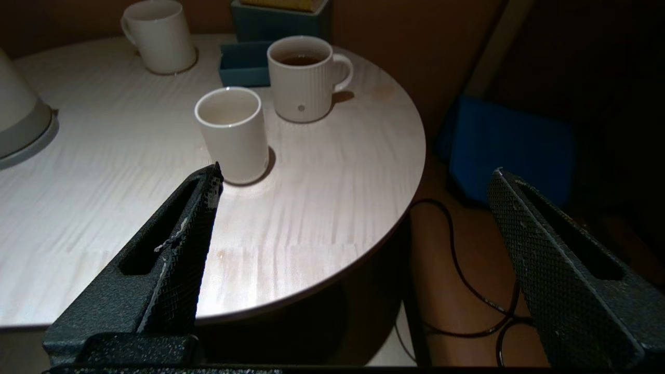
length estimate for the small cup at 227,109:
4.5 inches.
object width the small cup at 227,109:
2.6 inches.
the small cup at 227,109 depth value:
15.8 inches.
